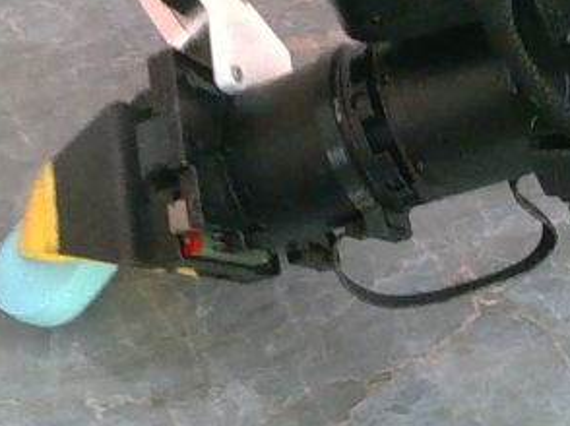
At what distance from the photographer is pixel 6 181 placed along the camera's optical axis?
34.5cm

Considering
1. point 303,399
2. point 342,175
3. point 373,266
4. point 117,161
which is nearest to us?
point 342,175

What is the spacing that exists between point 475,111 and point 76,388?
0.194 meters

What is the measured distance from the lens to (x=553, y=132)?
18.8cm

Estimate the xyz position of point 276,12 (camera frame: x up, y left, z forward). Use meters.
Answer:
(0.112, 0.005, 0.418)

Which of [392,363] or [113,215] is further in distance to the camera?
[392,363]

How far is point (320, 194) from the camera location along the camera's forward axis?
0.787 feet

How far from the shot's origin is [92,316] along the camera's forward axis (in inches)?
12.78

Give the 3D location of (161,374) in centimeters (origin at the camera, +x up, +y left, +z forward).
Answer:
(-6.5, 5.1, 31.9)

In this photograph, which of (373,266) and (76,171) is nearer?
(76,171)

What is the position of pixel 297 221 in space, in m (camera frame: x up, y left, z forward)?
(-0.002, -0.004, 0.249)

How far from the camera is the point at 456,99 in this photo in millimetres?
215

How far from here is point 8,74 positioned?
14.65 inches

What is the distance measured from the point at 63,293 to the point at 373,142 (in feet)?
0.473

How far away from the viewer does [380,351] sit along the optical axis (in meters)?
0.339

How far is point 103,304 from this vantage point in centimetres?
32.8

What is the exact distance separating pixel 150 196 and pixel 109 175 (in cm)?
1.7

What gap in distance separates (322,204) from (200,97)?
0.174 ft

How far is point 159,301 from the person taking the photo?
33.3 cm

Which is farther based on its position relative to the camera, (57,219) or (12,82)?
(12,82)

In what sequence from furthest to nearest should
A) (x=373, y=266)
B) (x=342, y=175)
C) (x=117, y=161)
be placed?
(x=373, y=266), (x=117, y=161), (x=342, y=175)

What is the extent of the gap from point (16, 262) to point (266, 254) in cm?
11.0

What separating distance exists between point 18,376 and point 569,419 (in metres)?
0.228
